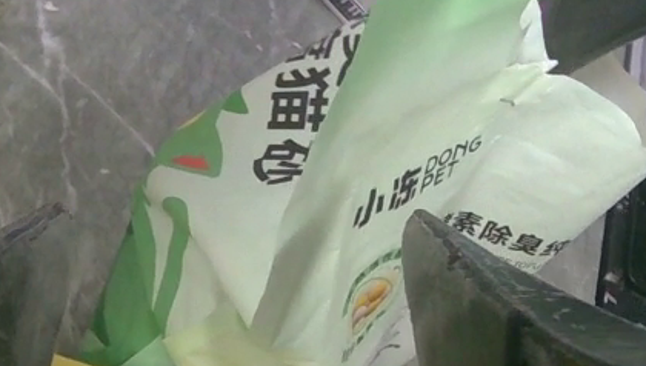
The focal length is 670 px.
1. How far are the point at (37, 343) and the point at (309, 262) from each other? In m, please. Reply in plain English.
It comes to 0.089 m.
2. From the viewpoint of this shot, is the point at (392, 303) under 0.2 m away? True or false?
False
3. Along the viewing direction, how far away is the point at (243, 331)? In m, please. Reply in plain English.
It's 0.247 m away.
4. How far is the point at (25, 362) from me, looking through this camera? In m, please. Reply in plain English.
I'd say 0.117 m.
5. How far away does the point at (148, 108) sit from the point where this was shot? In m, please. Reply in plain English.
That's 0.453 m.
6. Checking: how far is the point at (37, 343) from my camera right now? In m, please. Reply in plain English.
Looks like 0.123 m.
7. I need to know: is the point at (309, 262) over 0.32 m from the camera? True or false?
False
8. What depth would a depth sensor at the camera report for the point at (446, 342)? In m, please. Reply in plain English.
Maybe 0.117 m.
